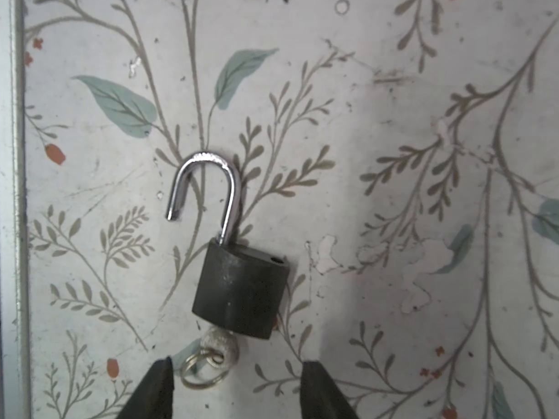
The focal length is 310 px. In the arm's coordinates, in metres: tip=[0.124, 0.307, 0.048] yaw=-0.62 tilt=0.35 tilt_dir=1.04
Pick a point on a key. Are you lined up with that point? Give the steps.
Key: pixel (220, 345)
Where the gripper would land: (236, 340)
Offset right in the image ≈ -0.007 m
Offset up in the image ≈ -0.007 m
Image right, in the arm's axes = (cos(yaw), sin(yaw)) = (cos(-0.62), sin(-0.62)) = (0.814, -0.581)
Image up, in the arm's axes = (-sin(yaw), cos(yaw)) = (0.581, 0.814)
Move = offset right × image right + offset up × image up = -0.007 × (0.814, -0.581) + (-0.007) × (0.581, 0.814) = (-0.010, -0.002) m
Goal = tip + move = (0.124, 0.307) + (-0.010, -0.002) = (0.114, 0.305) m
Length of the move = √((-0.010)² + (-0.002)²) = 0.010 m
Lined up (within 0.02 m)? 0.010 < 0.02, so yes
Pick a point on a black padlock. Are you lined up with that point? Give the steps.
Black padlock: pixel (241, 291)
Where the gripper would land: (236, 340)
Offset right in the image ≈ 0.002 m
Offset up in the image ≈ 0.019 m
Image right, in the arm's axes = (cos(yaw), sin(yaw)) = (cos(-0.62), sin(-0.62)) = (0.814, -0.581)
Image up, in the arm's axes = (-sin(yaw), cos(yaw)) = (0.581, 0.814)
Move = offset right × image right + offset up × image up = 0.002 × (0.814, -0.581) + 0.019 × (0.581, 0.814) = (0.013, 0.014) m
Goal = tip + move = (0.124, 0.307) + (0.013, 0.014) = (0.137, 0.321) m
Length of the move = √(0.013² + 0.014²) = 0.019 m
Lined up (within 0.02 m)? 0.019 < 0.02, so yes
